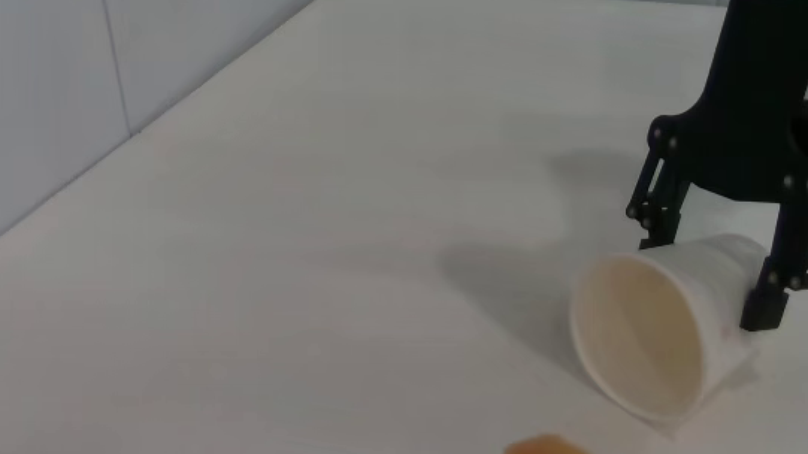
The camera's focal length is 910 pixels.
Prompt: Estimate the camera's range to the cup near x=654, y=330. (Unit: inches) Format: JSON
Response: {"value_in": 16.6}

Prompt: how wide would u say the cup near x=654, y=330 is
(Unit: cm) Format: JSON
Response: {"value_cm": 7.6}

